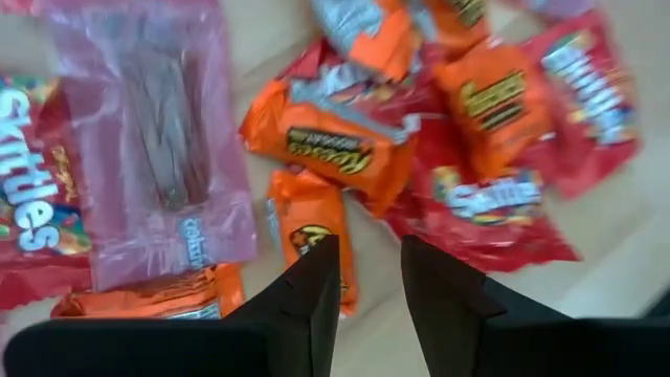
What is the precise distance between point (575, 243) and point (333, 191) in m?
0.147

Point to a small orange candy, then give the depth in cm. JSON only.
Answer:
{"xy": [309, 236], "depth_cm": 13.6}

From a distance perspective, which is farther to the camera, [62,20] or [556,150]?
[556,150]

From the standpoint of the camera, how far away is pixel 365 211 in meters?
0.160

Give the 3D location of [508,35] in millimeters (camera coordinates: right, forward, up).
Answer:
(91, 179, 83)

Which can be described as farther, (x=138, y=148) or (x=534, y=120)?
(x=534, y=120)

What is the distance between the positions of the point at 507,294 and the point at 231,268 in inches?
4.32

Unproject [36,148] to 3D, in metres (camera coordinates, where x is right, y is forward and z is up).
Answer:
(-0.105, 0.117, 0.015)

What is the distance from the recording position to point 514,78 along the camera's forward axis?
0.160m

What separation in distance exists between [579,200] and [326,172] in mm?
151

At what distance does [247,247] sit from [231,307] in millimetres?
25

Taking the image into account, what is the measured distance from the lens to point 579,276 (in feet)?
0.625

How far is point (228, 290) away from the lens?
0.462ft

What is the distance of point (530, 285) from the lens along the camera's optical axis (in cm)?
18.2

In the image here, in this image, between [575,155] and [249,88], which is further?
[575,155]

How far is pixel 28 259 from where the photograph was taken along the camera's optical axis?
4.66 inches

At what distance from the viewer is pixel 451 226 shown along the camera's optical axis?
0.140 m

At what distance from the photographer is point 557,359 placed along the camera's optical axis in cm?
4.3
